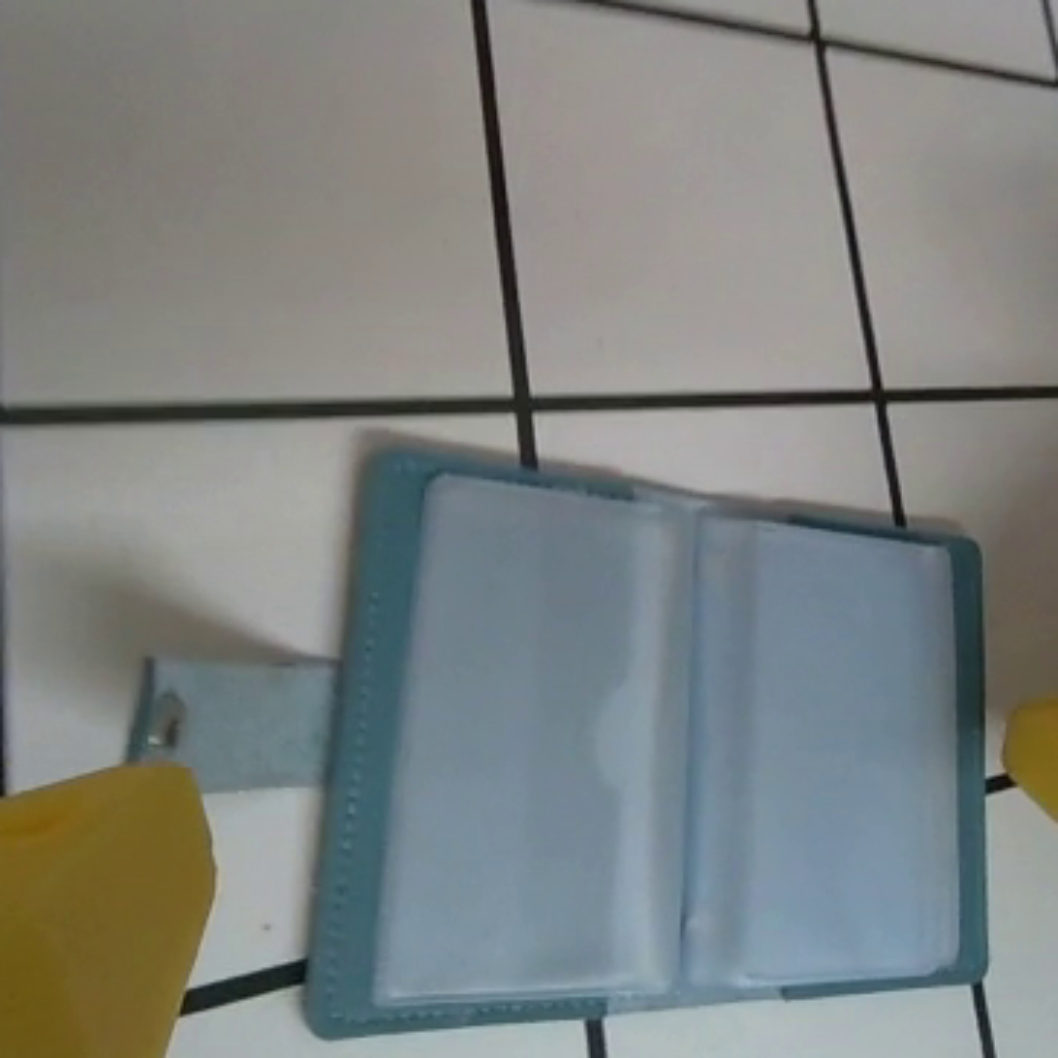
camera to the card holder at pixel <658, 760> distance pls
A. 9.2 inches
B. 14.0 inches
A
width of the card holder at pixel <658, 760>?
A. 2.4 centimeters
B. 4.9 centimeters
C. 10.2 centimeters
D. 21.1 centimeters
C
